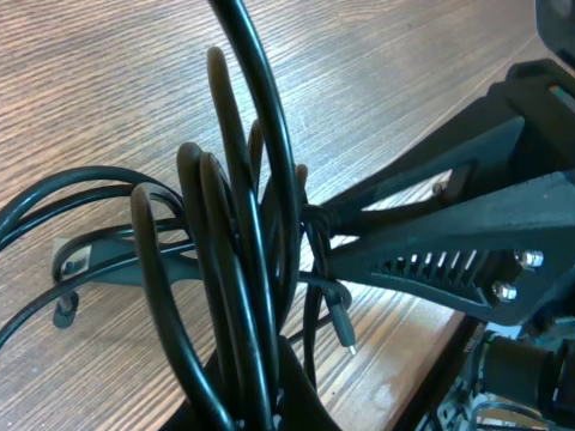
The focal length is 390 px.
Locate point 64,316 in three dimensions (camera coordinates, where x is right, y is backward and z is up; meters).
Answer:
(-0.114, -0.189, -0.052)

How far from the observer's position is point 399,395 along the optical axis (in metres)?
0.392

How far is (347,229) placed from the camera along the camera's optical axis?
157 mm

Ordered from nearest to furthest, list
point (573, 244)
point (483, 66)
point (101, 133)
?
point (573, 244) → point (101, 133) → point (483, 66)

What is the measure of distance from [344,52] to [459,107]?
0.186 metres

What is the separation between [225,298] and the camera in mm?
75

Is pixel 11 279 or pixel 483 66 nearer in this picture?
pixel 11 279

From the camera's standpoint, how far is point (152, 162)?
0.720 ft

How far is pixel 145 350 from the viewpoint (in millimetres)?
221

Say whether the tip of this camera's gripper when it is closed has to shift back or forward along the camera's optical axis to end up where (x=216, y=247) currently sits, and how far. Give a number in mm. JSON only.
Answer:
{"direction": "back", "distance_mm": 17}

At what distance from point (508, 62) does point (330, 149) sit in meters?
0.353

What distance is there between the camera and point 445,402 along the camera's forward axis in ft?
1.294

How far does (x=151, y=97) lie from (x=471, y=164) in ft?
0.553

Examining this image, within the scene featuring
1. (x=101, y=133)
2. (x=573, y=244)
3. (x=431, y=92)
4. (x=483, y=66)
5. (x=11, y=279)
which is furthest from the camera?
(x=483, y=66)

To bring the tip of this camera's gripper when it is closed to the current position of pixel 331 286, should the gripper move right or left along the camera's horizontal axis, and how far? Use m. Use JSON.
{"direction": "right", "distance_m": 0.025}

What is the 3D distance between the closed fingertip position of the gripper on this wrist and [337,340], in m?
0.249

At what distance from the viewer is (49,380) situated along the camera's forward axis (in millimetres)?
188

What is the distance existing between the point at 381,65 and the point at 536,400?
346 mm

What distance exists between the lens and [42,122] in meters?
0.183

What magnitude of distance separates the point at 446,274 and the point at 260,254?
9.7cm

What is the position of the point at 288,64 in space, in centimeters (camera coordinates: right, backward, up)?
(0.0, -28.3, 11.0)

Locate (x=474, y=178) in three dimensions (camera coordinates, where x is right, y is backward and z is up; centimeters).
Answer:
(7.1, -15.3, 1.4)

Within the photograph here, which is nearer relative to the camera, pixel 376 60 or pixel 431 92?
pixel 376 60

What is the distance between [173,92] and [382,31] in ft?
0.712

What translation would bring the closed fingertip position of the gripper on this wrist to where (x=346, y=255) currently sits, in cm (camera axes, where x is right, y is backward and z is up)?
(2.9, -4.6, 2.0)

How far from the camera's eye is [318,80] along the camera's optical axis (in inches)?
11.93

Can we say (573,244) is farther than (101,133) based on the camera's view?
No
